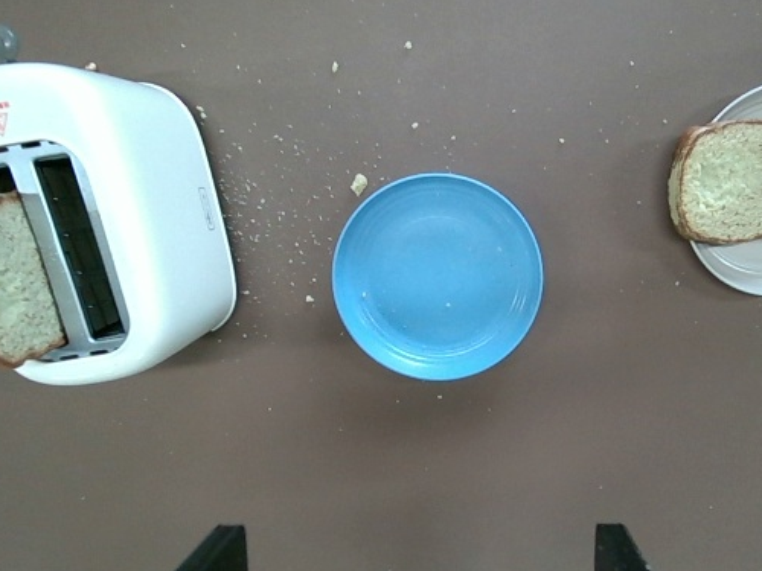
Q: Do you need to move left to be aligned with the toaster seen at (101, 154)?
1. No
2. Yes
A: 2
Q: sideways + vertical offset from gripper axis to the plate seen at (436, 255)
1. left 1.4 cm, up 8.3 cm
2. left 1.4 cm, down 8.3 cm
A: 1
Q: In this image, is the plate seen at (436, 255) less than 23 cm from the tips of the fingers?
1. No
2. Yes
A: 1
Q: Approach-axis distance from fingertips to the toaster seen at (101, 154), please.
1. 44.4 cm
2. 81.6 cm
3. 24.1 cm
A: 3
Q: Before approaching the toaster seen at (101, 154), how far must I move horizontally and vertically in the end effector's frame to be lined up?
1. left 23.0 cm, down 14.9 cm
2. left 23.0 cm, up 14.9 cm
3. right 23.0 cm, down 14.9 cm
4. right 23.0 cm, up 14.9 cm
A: 2
